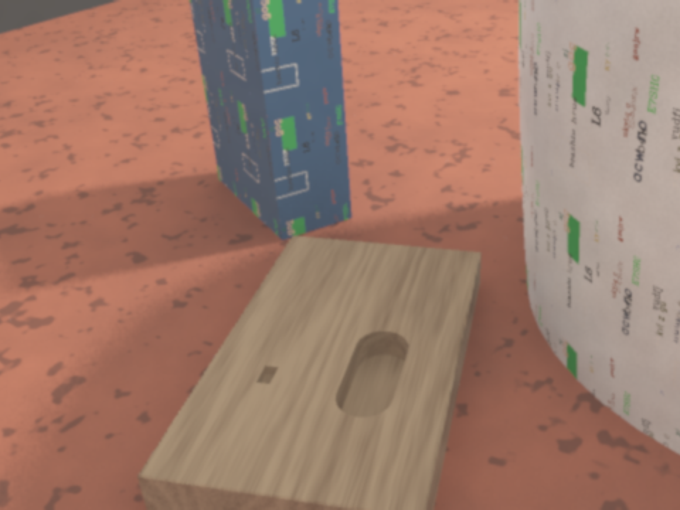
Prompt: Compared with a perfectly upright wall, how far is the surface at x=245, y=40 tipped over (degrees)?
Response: approx. 0 degrees

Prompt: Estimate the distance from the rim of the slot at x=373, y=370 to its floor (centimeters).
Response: approx. 1.1 cm

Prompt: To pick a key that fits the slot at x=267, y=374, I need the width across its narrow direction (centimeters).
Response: approx. 0.5 cm

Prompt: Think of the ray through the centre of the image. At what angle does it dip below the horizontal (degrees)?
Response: approx. 32 degrees

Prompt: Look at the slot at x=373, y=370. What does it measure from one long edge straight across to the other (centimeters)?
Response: approx. 1.9 cm

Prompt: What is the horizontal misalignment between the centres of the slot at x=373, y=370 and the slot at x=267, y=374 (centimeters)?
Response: approx. 3.5 cm

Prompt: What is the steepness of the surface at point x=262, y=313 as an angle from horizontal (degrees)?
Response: approx. 0 degrees

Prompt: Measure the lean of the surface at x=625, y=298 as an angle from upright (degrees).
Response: approx. 6 degrees

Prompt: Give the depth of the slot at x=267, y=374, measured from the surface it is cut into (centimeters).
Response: approx. 0.3 cm

